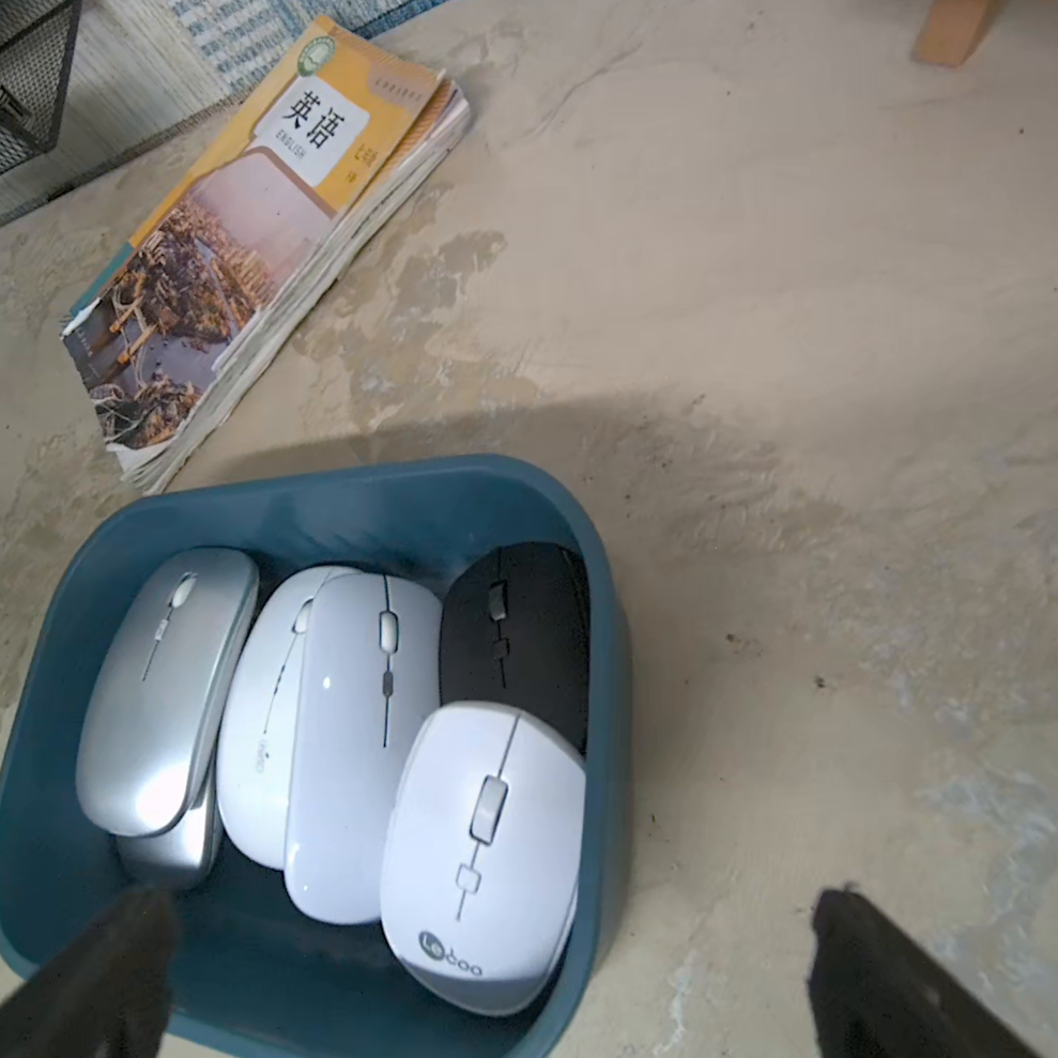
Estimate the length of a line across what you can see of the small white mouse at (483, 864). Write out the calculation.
Real size ≈ 8.5 cm
Opposite edges: (452, 1001), (518, 710)
Size in pixels = √((518 - 452)² + (1001 - 710)²) = 298 px
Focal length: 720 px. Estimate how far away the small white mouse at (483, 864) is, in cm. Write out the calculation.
Depth = focal length × real size / size in pixels = 720 × 8.5 / 298 = 20.5 cm
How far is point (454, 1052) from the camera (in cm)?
19.4
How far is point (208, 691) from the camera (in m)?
0.29
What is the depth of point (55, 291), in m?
0.55
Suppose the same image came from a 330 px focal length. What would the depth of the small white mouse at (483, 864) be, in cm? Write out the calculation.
Depth = focal length × real size / size in pixels = 330 × 8.5 / 298 = 9.4 cm
